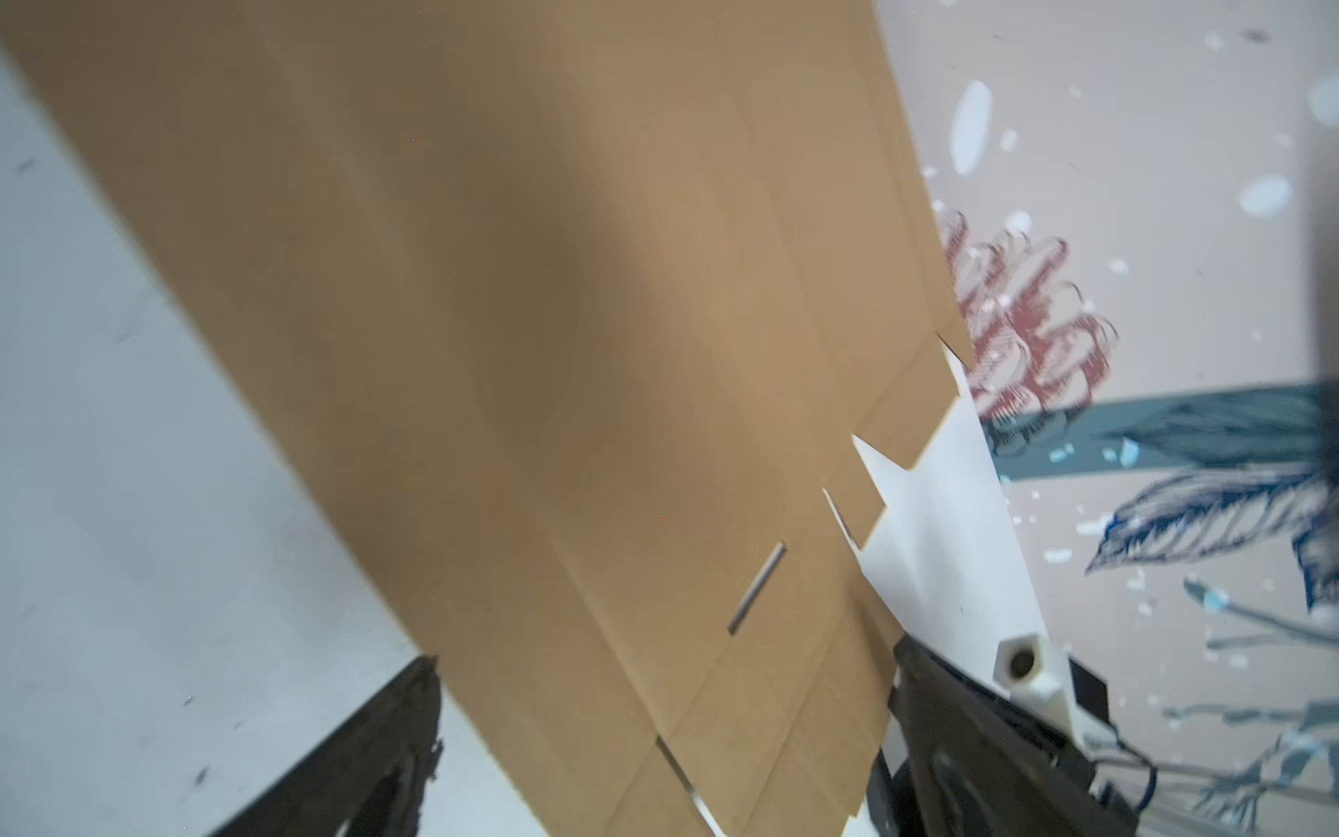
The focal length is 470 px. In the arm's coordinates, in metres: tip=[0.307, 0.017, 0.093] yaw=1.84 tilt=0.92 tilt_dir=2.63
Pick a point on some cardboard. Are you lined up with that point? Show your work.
Cardboard: at (546, 257)
Going straight down, the gripper lands at: (496, 598)
Error right in the image ≈ 0.014 m
Error up in the image ≈ 0.115 m
Image right, in the arm's axes = (cos(yaw), sin(yaw)) = (cos(1.84), sin(1.84)) = (-0.266, 0.964)
Image up, in the arm's axes = (-sin(yaw), cos(yaw)) = (-0.964, -0.266)
Move = error right · image right + error up · image up = 0.014 · (-0.266, 0.964) + 0.115 · (-0.964, -0.266) = (-0.115, -0.017) m
Target = tip + move = (0.307, 0.017) + (-0.115, -0.017) = (0.192, 0.000) m
Length of the move = √((-0.115)² + (-0.017)²) = 0.116 m
Lined up (within 0.02 m)? 0.116 ≥ 0.02, so no
